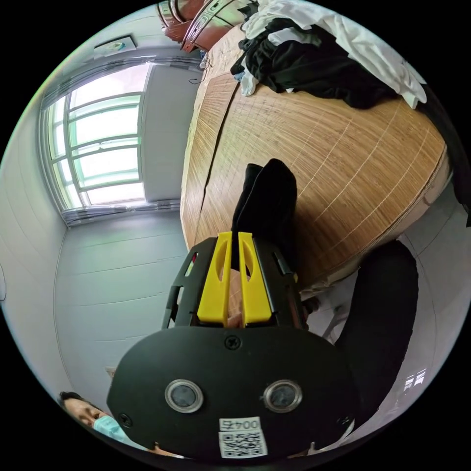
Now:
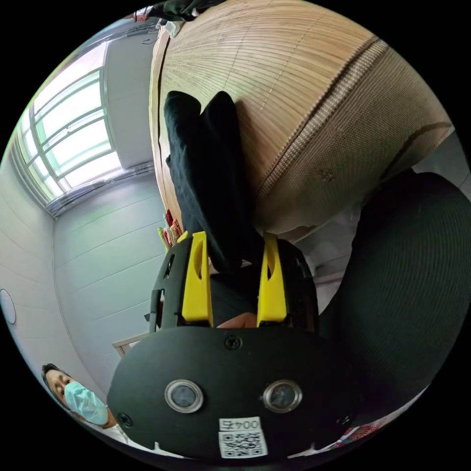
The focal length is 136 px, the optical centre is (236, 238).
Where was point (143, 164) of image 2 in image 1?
[167, 200]
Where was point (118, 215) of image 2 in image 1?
[133, 244]
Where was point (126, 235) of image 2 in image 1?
[138, 266]
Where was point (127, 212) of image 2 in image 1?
[143, 243]
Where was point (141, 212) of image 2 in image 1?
[157, 247]
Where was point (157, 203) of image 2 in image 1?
[174, 242]
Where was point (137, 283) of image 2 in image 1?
[142, 316]
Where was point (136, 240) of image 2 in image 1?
[147, 273]
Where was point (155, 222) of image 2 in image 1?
[169, 259]
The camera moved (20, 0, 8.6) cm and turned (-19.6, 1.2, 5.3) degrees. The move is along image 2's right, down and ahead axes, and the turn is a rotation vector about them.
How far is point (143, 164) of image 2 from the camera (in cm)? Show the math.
In image 1: (167, 200)
Lens distortion: too large to triangulate
Depth by eye ≈ 205.2 cm
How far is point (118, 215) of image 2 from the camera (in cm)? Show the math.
In image 1: (133, 244)
Lens distortion: too large to triangulate
Depth by eye ≈ 193.1 cm
